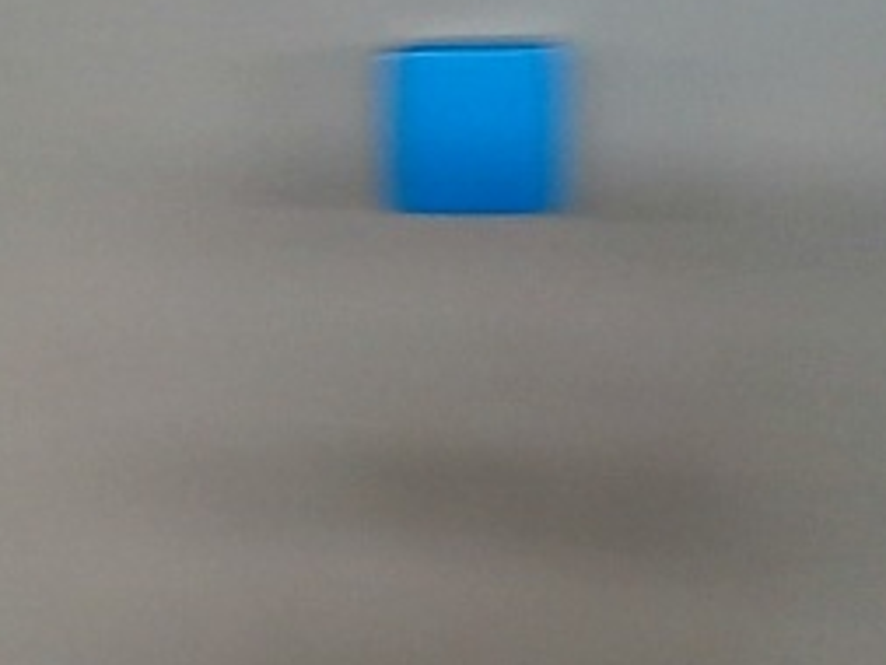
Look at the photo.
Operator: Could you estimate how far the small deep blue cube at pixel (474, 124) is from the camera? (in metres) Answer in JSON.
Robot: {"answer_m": 0.401}
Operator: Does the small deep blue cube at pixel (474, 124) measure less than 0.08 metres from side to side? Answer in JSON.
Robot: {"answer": true}
